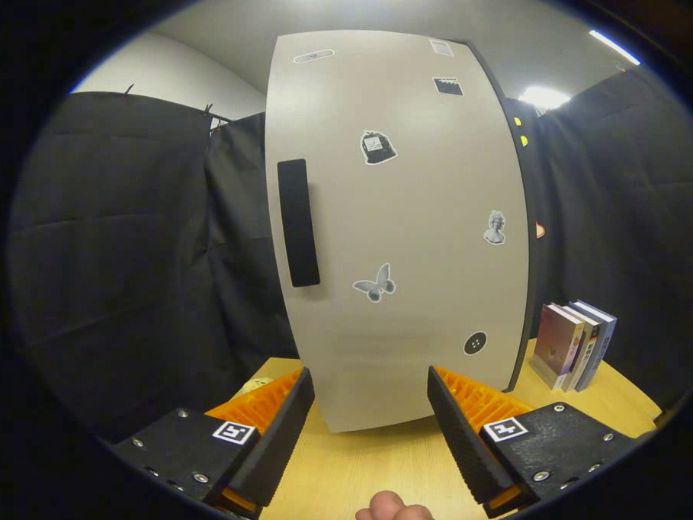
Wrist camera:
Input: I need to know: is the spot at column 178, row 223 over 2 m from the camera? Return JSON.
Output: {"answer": false}
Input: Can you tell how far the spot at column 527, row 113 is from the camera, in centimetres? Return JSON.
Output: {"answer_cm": 87.6}
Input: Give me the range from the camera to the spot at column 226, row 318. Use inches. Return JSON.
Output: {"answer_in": 38.2}
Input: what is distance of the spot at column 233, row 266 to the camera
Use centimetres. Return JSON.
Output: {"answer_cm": 98.3}
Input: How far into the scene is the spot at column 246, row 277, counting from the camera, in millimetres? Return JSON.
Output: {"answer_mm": 982}
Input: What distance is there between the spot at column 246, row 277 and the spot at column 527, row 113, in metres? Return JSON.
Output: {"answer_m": 1.734}
